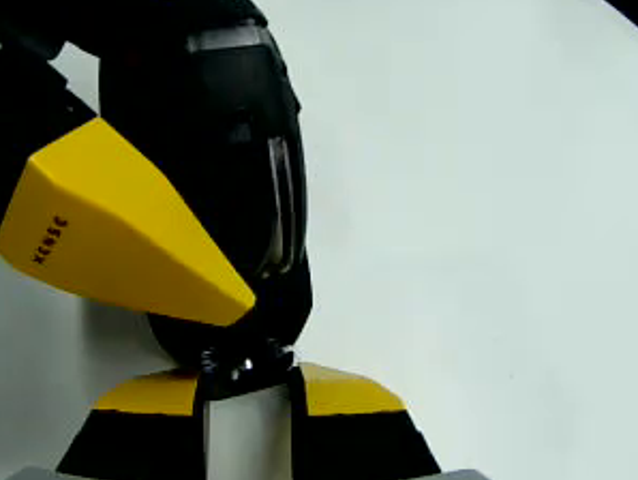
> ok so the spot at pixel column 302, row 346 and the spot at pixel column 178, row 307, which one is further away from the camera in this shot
The spot at pixel column 302, row 346 is more distant.
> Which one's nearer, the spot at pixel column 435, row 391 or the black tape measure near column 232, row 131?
The black tape measure near column 232, row 131, I think.
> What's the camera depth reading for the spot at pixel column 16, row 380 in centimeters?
It's 11.7 cm away.
